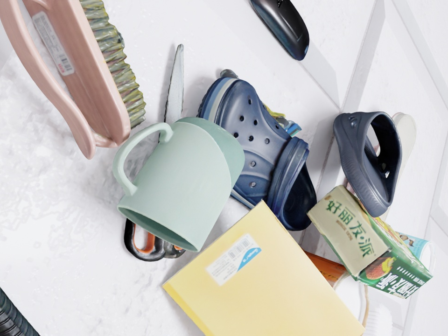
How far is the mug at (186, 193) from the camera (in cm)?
39.5
